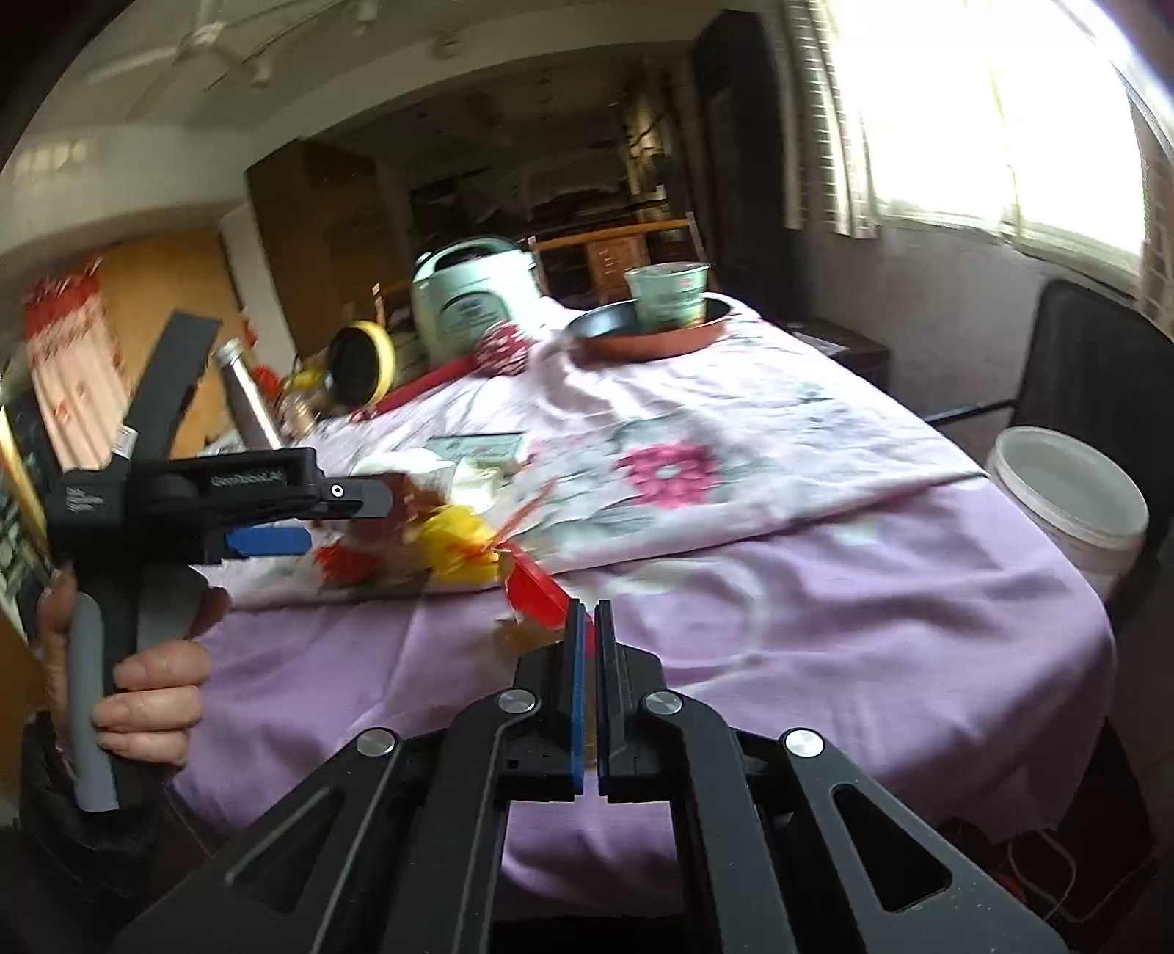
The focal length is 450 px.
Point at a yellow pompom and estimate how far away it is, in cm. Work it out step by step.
Location: (454, 534)
Edge pixels: (458, 505), (458, 584)
Size in pixels = 584 - 505 = 79 px
Physical size ≈ 4.8 cm
Depth = focal length · physical size / size in pixels = 450 · 4.8 / 79 = 27.3 cm
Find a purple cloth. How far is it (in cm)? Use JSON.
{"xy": [927, 630], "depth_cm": 16.8}
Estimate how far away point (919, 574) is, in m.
0.200
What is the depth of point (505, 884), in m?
0.126
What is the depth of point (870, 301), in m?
1.215
